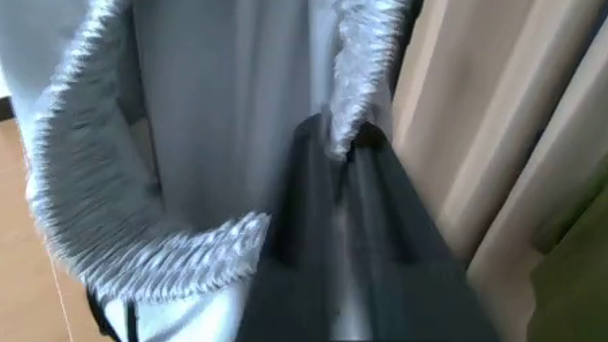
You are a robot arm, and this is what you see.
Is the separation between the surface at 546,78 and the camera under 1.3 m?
Yes
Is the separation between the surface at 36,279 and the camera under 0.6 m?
No
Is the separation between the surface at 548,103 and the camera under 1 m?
Yes
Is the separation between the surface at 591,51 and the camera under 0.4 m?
No
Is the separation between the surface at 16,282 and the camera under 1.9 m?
Yes
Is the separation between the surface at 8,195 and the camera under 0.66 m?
No
